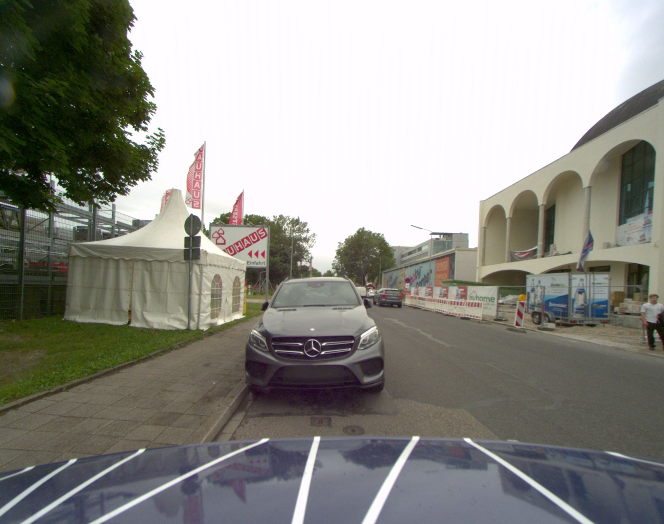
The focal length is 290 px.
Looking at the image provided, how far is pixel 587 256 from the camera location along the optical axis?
792 inches

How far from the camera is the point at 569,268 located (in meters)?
23.6

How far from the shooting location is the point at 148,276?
812 centimetres

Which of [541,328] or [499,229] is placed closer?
[541,328]

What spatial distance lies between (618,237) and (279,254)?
5126 centimetres

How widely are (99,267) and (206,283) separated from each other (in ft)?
10.1

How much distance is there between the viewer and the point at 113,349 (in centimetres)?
574

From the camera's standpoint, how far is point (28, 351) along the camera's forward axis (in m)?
5.45

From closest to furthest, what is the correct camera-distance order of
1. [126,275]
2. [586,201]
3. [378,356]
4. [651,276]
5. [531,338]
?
1. [378,356]
2. [126,275]
3. [531,338]
4. [651,276]
5. [586,201]

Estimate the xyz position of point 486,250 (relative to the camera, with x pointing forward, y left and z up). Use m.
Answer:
(33.16, -16.67, 1.15)

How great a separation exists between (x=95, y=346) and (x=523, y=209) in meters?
38.6

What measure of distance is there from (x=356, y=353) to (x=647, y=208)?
23499 mm

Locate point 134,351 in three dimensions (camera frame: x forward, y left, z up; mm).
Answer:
(5795, 4180, -1887)

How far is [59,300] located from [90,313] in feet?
8.67

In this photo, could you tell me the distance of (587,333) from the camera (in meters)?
12.7

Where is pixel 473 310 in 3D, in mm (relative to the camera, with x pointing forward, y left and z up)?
(16195, -7661, -2680)

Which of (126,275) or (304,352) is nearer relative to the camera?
(304,352)

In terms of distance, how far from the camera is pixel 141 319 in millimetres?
7801

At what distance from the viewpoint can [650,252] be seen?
16.4 m

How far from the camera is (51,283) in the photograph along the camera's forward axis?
913 centimetres

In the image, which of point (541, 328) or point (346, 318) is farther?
point (541, 328)

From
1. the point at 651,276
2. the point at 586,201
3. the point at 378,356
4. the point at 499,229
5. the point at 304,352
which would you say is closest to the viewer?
the point at 304,352

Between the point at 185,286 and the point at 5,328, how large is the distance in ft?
15.0
